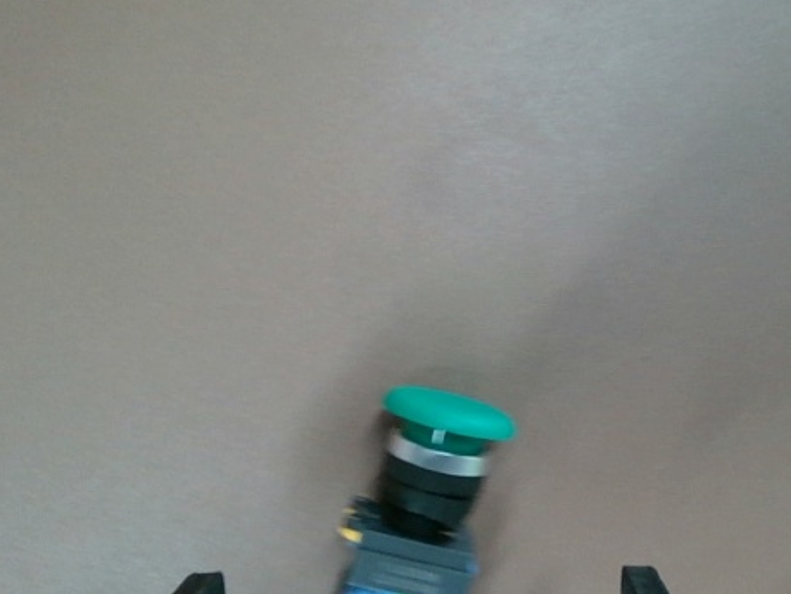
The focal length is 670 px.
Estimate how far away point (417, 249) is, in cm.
20.8
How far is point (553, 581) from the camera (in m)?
0.211
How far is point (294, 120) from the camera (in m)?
0.206
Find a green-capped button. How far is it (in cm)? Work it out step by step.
Position in the image: (442, 420)
Opposite edges: (383, 404), (510, 438)
Size in pixels = √((510 − 383)² + (438 − 404)²) = 131 px
Physical size ≈ 3.6 cm
Distance = focal length × physical size / size in pixels = 670 × 3.6 / 131 = 18.4 cm
